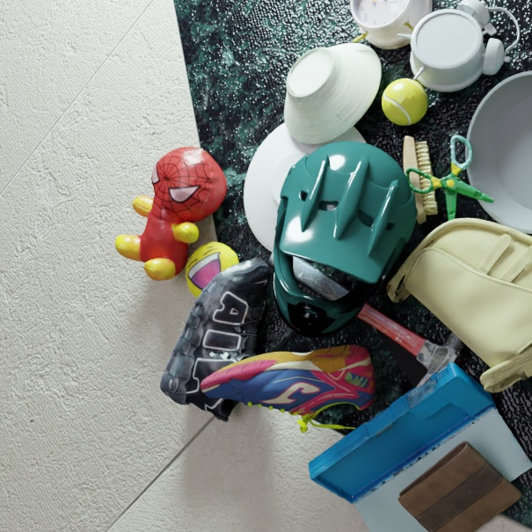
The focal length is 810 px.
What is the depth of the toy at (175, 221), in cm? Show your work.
Edges: (211, 155), (144, 270)
Physical size across the view ~ 21.0 cm
Size in pixels = sqrt((211 - 144)**2 + (270 - 155)**2) = 133 px
Distance from the camera = focal length * physical size / size in pixels = 810 * 21.0 / 133 = 127.9 cm
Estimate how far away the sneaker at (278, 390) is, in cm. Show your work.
Edges: (202, 393), (375, 377)
Physical size across the view ~ 23.1 cm
Size in pixels = sqrt((375 - 202)**2 + (393 - 377)**2) = 174 px
Distance from the camera = focal length * physical size / size in pixels = 810 * 23.1 / 174 = 107.5 cm
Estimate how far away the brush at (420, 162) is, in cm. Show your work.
Edges: (408, 135), (422, 223)
Physical size across the view ~ 12.2 cm
Size in pixels = sqrt((422 - 408)**2 + (223 - 135)**2) = 89 px
Distance from the camera = focal length * physical size / size in pixels = 810 * 12.2 / 89 = 111.0 cm
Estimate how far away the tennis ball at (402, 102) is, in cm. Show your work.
Edges: (405, 77), (405, 126)
Physical size across the view ~ 6.8 cm
Size in pixels = 126 - 77 = 49 px
Distance from the camera = focal length * physical size / size in pixels = 810 * 6.8 / 49 = 112.4 cm
